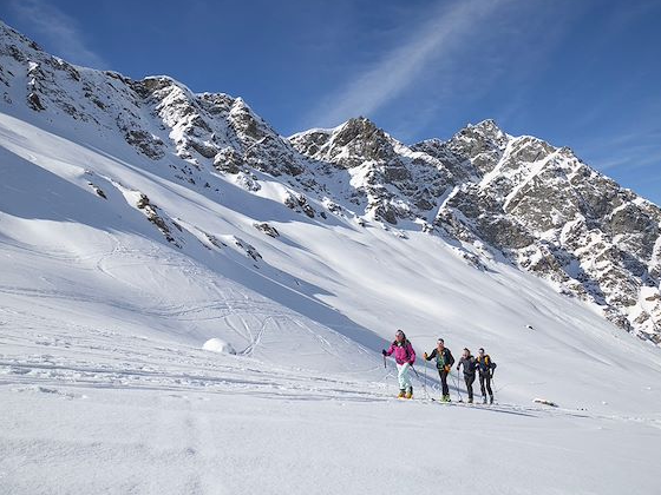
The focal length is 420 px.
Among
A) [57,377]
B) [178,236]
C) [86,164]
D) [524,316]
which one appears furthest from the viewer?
[524,316]

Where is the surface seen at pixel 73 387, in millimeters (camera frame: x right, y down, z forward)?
(-3437, 1873, 5638)

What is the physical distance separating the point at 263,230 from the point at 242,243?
21676mm

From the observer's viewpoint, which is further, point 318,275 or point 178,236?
point 318,275

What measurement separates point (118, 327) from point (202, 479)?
50.2 ft

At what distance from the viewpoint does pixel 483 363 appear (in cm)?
1579

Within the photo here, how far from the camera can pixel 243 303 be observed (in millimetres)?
27985

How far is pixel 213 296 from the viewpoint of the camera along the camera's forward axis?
27.1 m

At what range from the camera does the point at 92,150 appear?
205ft

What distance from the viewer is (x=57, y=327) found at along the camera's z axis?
12.4 metres

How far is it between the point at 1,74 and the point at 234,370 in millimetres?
88342

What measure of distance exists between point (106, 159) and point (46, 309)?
2053 inches

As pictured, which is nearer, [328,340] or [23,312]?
[23,312]

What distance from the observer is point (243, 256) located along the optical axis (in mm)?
42716

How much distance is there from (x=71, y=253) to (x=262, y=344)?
41.1 ft

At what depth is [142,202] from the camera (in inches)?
1469

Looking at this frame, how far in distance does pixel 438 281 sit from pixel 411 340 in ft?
137

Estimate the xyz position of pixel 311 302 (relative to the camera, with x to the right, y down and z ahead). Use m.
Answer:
(-1.73, 4.86, 36.83)

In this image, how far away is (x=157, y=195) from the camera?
5529cm

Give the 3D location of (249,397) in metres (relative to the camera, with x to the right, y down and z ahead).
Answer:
(-1.38, 2.57, 7.13)

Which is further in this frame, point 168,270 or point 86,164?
point 86,164

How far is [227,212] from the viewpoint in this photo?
2784 inches

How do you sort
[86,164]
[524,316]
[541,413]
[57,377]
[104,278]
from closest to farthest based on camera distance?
[57,377]
[541,413]
[104,278]
[86,164]
[524,316]
